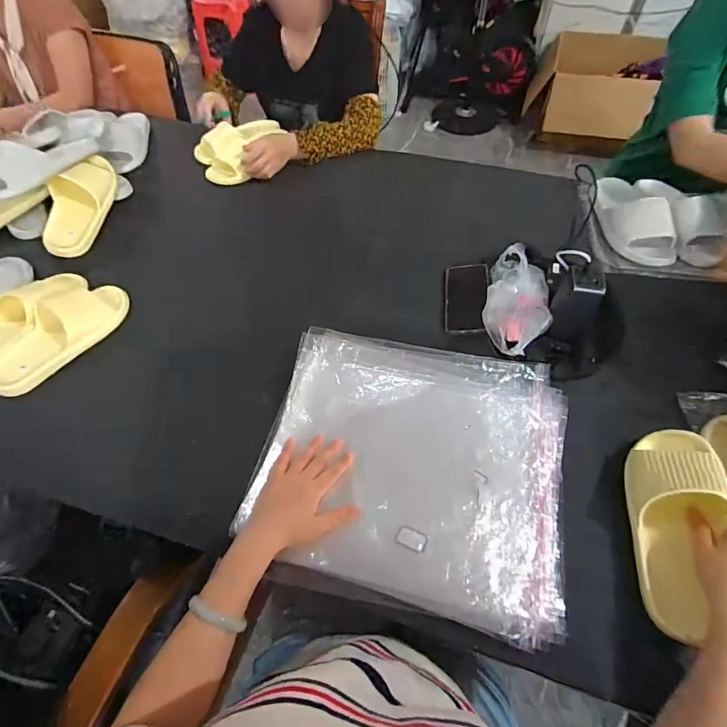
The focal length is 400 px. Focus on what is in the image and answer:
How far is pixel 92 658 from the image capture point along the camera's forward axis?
1.874 ft

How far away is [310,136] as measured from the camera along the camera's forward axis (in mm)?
977

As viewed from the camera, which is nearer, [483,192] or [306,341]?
[306,341]

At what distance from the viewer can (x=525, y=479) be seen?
535 mm

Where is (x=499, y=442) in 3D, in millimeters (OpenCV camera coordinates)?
(191, 110, 562)

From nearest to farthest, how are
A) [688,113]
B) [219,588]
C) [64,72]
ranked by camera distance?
[219,588]
[688,113]
[64,72]

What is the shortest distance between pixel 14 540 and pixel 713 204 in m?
1.489

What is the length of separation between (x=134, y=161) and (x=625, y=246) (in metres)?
1.158

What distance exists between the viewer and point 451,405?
59.7cm

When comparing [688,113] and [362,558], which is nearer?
[362,558]

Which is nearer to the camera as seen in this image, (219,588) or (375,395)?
(219,588)

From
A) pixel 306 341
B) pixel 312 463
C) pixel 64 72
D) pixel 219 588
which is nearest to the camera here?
pixel 219 588

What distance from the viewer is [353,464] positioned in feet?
1.846

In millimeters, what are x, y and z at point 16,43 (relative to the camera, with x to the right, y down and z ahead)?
(-1114, -1027, 1288)

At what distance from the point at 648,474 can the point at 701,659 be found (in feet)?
0.642

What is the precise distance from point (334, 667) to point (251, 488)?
25.6cm

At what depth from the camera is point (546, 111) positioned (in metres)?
2.287

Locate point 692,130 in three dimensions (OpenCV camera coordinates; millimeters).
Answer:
(647, -459, 789)

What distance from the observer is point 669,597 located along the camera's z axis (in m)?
0.451

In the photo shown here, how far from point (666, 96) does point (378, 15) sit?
35.35 inches

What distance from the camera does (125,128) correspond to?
1084 millimetres

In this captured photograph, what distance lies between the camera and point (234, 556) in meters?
0.482

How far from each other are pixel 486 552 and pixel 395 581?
116 mm
